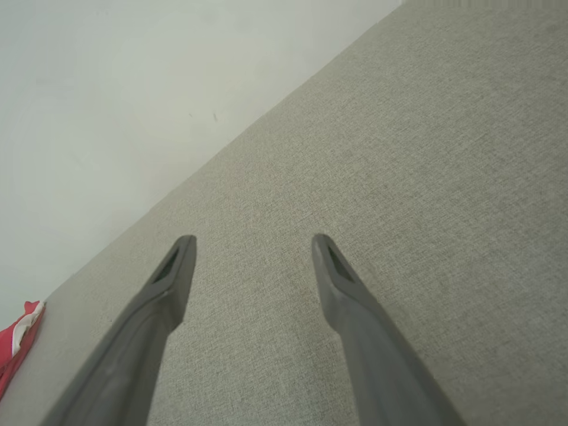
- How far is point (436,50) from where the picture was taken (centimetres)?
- I'd say 25.5 centimetres.
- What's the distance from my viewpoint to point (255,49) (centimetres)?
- About 48.7 centimetres from the camera.
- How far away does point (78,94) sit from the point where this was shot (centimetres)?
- Point (78,94) sits about 47.1 centimetres away.
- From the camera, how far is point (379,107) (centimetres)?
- 24.8 centimetres.
